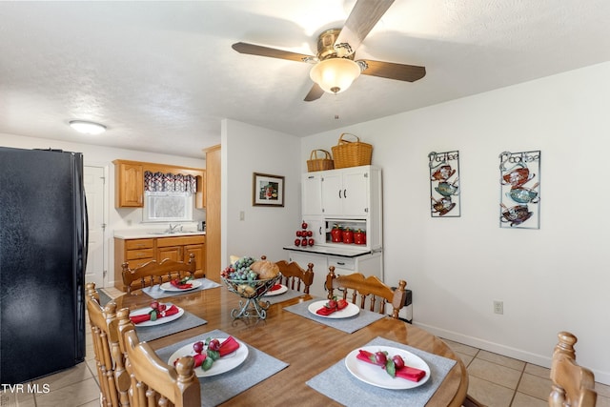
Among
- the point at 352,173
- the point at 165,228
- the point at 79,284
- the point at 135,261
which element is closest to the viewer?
the point at 79,284

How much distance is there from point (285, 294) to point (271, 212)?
2035 millimetres

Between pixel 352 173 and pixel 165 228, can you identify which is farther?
pixel 165 228

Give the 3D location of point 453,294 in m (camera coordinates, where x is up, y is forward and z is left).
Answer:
(-0.88, 2.86, -1.45)

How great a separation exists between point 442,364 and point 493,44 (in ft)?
6.50

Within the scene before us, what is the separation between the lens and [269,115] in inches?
129

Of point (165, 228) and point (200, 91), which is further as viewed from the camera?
point (165, 228)

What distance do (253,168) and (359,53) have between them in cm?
198

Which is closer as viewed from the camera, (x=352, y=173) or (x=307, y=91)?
(x=307, y=91)

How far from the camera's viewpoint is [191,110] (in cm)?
308

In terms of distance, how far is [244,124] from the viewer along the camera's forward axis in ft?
11.6

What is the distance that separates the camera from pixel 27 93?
8.71 feet

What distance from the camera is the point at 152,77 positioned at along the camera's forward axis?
236 cm

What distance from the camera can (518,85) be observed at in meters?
2.52

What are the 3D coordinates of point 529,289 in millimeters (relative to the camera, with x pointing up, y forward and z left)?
(-724, 2473, -1894)

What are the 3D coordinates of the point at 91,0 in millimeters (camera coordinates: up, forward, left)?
(1040, 1501, 1091)

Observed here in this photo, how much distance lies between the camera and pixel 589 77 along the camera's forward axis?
87.6 inches

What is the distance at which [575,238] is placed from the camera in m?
2.28

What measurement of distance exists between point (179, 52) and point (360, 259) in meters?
2.40

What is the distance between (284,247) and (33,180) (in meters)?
2.44

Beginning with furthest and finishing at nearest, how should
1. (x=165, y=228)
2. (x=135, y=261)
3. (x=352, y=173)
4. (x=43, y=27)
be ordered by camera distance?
(x=165, y=228) → (x=135, y=261) → (x=352, y=173) → (x=43, y=27)

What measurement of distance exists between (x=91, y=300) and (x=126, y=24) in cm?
153

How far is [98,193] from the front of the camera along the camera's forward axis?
187 inches
